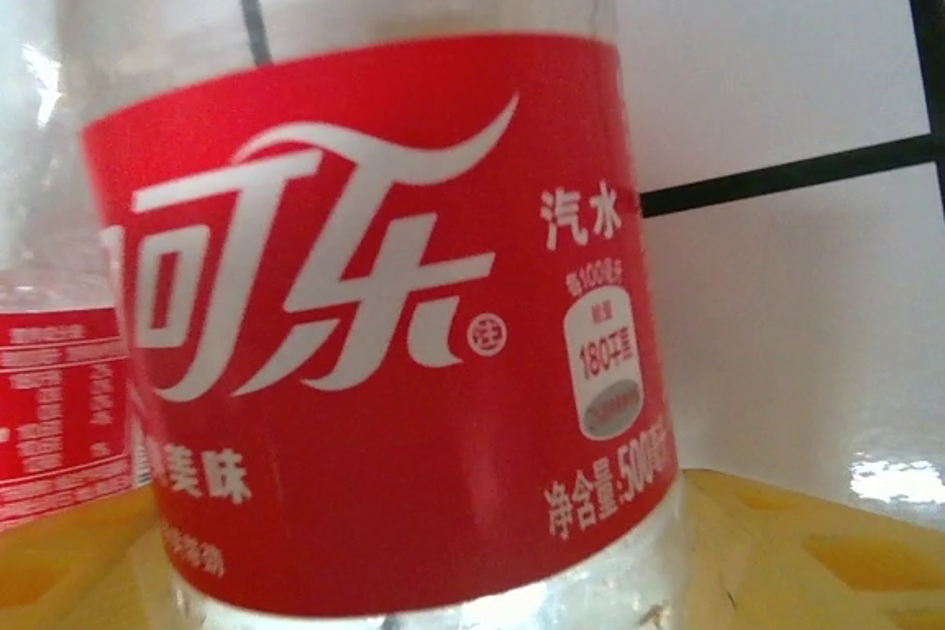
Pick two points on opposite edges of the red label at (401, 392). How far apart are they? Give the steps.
Physical span ≈ 5.1 cm
Endpoints: (344, 53), (438, 604)
Apparent span = √((438 − 344)² + (604 − 53)²) = 559 px
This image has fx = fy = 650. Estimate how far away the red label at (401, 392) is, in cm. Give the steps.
Depth = focal length × physical span ÷ apparent span = 650 × 5.1 ÷ 559 = 5.9 cm
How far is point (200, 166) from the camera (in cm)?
5.9
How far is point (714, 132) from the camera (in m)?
0.095
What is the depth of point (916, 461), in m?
0.093
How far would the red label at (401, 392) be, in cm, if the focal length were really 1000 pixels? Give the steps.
Depth = focal length × physical span ÷ apparent span = 1000 × 5.1 ÷ 559 = 9.1 cm
